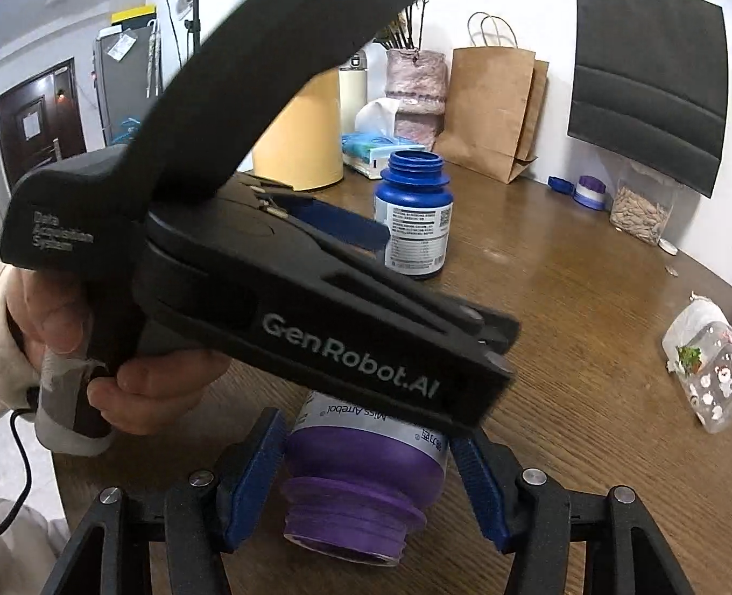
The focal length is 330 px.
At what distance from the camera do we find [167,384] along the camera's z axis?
95 mm

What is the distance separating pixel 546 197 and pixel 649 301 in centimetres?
28.9

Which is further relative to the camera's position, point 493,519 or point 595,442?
point 595,442

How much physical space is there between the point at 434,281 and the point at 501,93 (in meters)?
0.462

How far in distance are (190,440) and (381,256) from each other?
199mm

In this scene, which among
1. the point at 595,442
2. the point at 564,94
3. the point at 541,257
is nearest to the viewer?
the point at 595,442

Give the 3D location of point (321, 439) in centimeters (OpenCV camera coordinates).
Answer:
(-1.4, 4.4, 9.5)

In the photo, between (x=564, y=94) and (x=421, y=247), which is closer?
(x=421, y=247)

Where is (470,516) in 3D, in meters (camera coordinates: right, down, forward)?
(0.049, 0.102, 0.125)

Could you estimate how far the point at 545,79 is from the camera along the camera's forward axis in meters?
0.442

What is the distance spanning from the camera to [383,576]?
0.104m

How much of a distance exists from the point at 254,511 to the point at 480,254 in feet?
0.994

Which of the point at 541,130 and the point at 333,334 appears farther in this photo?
the point at 541,130

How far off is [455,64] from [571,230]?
442mm

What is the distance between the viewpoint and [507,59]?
1.470 ft

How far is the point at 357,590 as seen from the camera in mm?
98

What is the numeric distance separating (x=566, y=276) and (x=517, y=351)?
5.53 inches

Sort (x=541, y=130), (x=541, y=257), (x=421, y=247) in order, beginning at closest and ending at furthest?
1. (x=421, y=247)
2. (x=541, y=257)
3. (x=541, y=130)

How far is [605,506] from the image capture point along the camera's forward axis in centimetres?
5.6

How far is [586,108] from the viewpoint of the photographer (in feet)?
1.189

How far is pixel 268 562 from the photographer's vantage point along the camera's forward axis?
107mm

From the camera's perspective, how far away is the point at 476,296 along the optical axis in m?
0.262

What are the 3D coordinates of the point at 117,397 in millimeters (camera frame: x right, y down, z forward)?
(-90, 34, 90)
